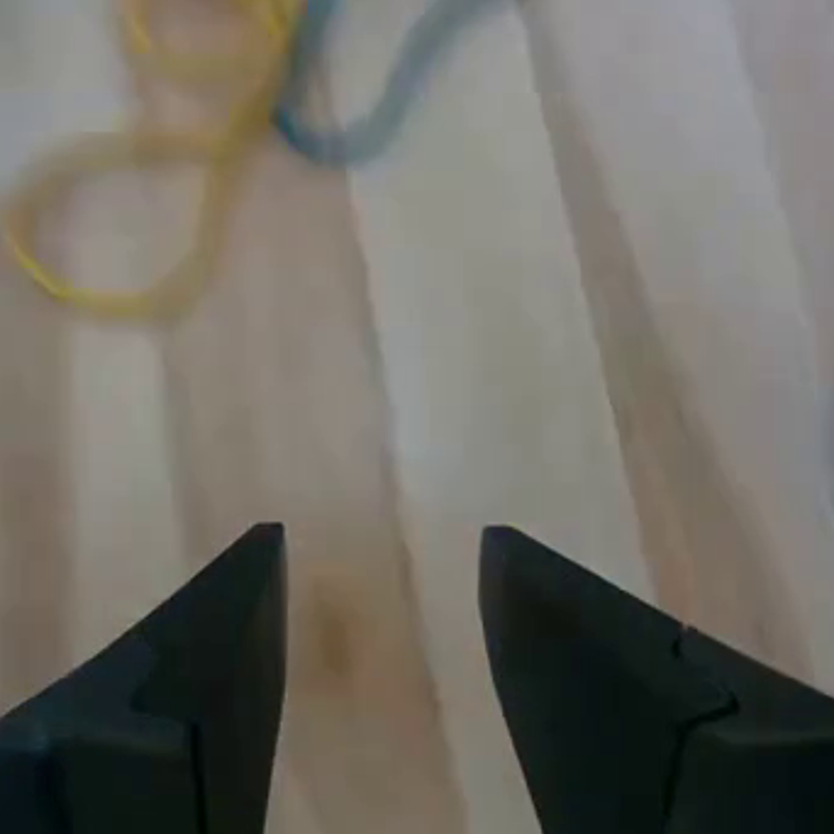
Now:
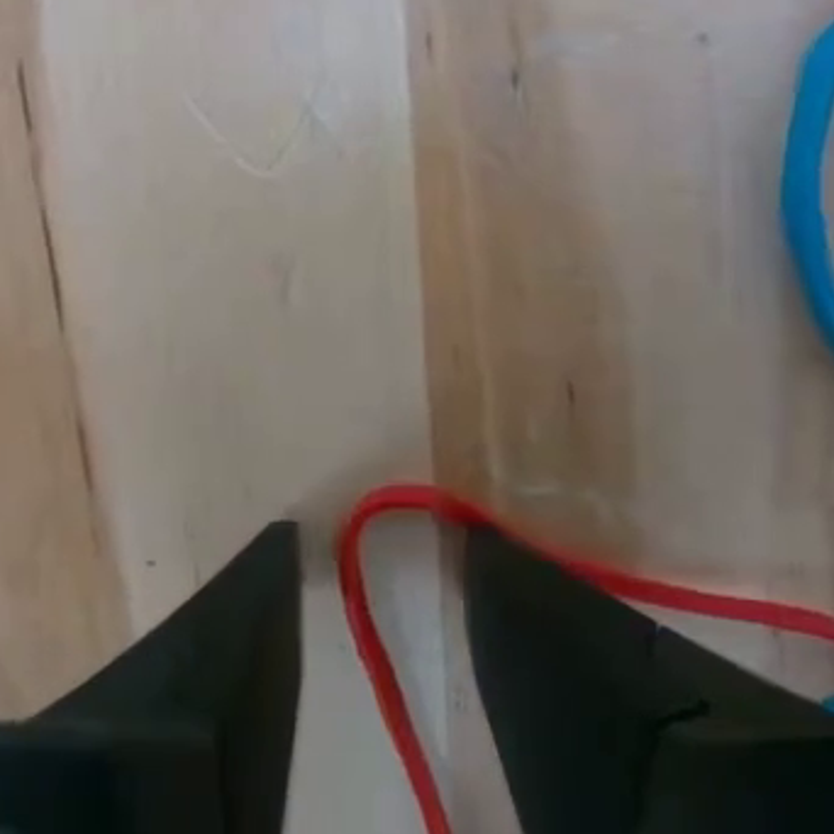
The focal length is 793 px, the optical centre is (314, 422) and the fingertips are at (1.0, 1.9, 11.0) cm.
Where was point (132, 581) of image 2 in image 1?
[469, 804]
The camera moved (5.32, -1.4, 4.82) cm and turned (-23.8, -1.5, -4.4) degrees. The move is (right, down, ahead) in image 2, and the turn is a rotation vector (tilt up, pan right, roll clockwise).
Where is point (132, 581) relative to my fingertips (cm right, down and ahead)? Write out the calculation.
Match in image 1: (469, 804)
Lens distortion: small
Without the rotation = (469, 804) rotated by (23.8, 1.5, 4.4) degrees = (459, 460)
Parallax in x = 459 − 132 = 327 px
Pixels from centre = 459 − 314 = 145 px
Depth = (focal length × move right − pixels from centre × move ahead) / parallax = (793 × 5.32 − 145 × 4.82) / 327 = (4218.76 − 698.9) / 327 = 3519.86 / 327 = 10.8 cm
Right of the camera = (x − centre x) × depth / focal length = (132 − 314) × 10.8 / 793 = -2.5 cm
Down from the camera = (y − centre y) × depth / focal length = (581 − 422) × 10.8 / 793 = 2.2 cm
Offset = (right, down, depth) − fingertips = (-2.5, 2.2, 10.8) − (1.0, 1.9, 11.0) = (-3.5, 0.3, -0.2) cm
If I closed now, would that point be between the fingertips? maybe
